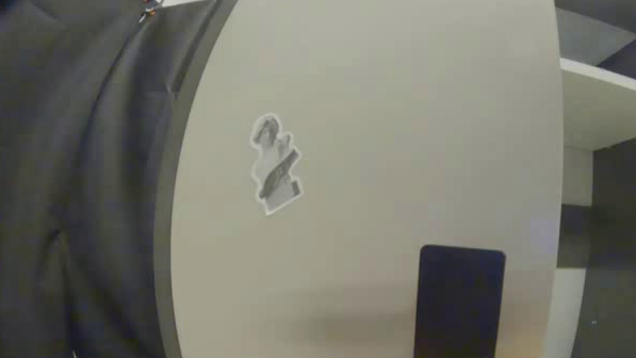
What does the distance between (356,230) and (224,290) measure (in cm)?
9.0

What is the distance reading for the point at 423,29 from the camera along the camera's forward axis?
0.20 meters

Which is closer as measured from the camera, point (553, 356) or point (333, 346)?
point (333, 346)

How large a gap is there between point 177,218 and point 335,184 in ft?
0.34

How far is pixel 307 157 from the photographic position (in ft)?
0.64

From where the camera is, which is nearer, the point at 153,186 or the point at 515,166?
the point at 515,166

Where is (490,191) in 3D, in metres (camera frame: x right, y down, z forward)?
(0.094, 0.007, 0.170)

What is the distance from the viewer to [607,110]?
0.26 m

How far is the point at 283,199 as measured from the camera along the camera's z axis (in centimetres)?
19.2

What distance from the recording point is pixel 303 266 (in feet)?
0.60

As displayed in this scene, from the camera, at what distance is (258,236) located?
0.19 meters

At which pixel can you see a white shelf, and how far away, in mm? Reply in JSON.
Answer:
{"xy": [617, 111], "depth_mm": 253}

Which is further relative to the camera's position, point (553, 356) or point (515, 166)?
point (553, 356)

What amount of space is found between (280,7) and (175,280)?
0.22 meters

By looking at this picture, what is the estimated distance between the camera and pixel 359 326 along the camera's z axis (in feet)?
0.56

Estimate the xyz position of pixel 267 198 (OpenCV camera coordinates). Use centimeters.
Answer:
(-2.9, 1.2, 19.4)

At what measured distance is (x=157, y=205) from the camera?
0.21 meters

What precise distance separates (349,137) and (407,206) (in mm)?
54
